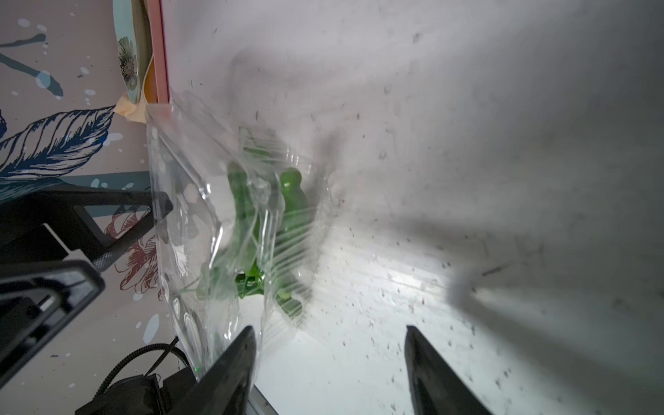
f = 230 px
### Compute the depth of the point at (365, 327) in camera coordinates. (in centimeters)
14.5

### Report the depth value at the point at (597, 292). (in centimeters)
7.4

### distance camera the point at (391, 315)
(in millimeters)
130

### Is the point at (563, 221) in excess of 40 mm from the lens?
yep

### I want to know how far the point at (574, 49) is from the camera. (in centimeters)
6.8

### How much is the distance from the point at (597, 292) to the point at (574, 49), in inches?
2.8

